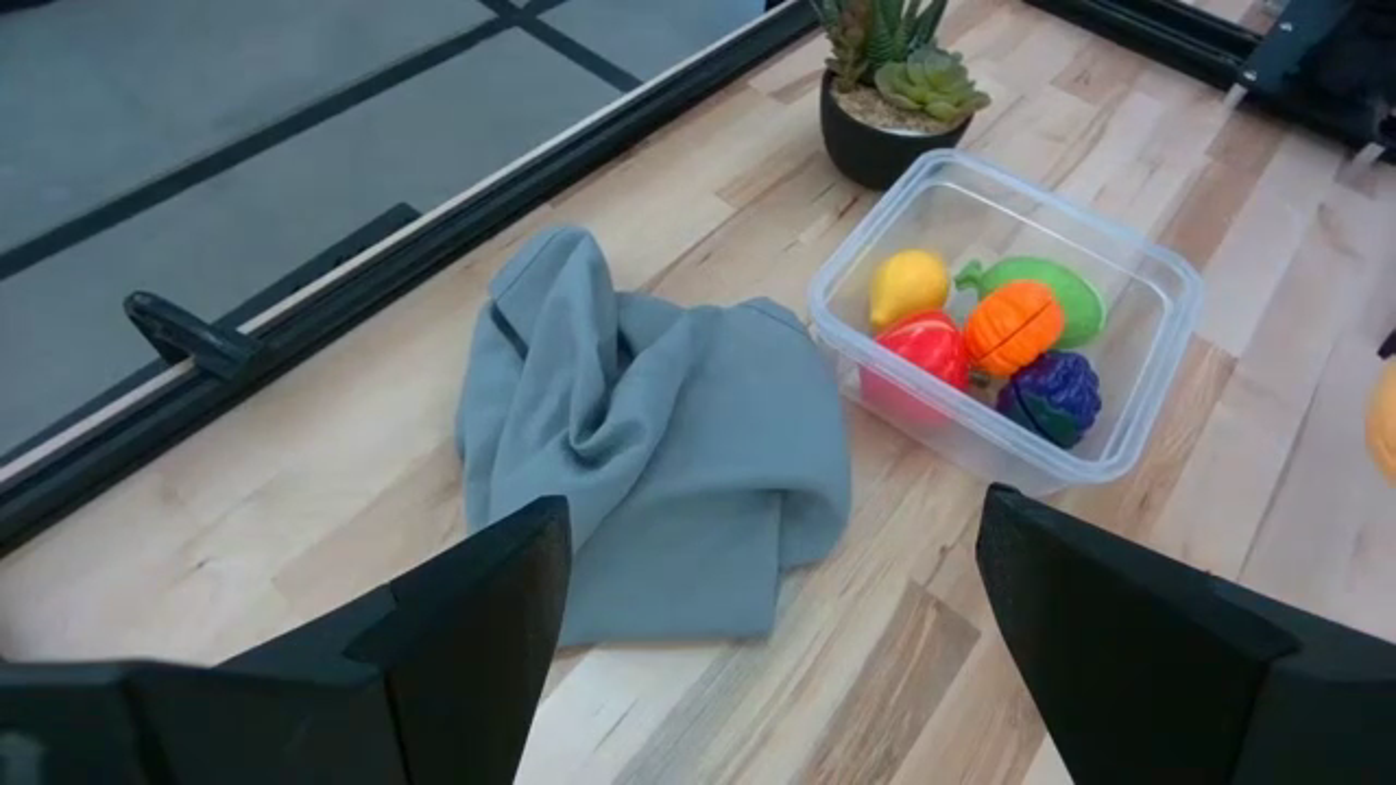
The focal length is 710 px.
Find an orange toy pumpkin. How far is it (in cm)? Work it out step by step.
Location: (1015, 325)
Opposite edges: (971, 354), (1055, 298)
Span in pixels = sqrt((1055 - 971)^2 + (354 - 298)^2) = 101 px
Real span: about 5.2 cm
Depth = focal length * real span / span in pixels = 710 * 5.2 / 101 = 36.6 cm
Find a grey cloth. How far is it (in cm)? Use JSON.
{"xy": [651, 406], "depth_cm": 30.3}
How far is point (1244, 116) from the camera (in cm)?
58.7
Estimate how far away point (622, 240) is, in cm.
45.1
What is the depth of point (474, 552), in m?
0.08
